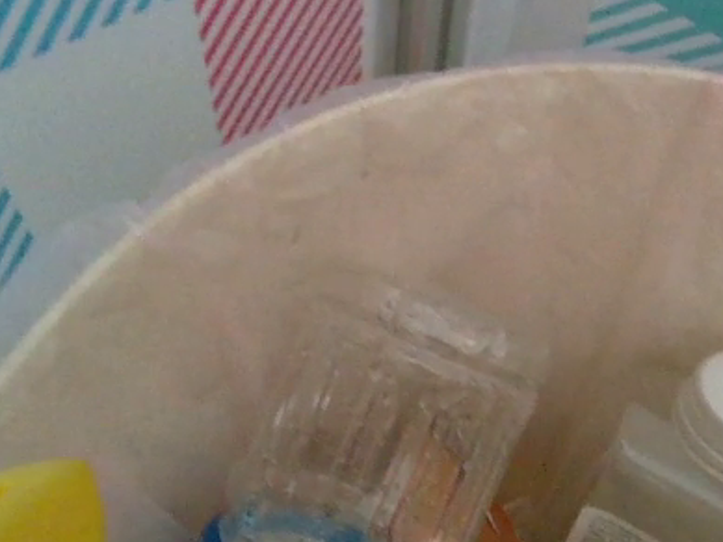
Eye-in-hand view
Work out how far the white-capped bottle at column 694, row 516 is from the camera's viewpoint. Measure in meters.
0.216 meters.

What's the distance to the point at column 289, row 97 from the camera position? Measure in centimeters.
34.7 centimeters.

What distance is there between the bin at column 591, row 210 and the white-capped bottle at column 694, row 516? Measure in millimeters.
99 millimeters.

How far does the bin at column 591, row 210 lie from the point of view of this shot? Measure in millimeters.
200 millimeters.

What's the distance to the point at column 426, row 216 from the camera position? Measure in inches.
7.3 inches.

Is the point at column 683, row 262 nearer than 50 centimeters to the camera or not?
Yes.

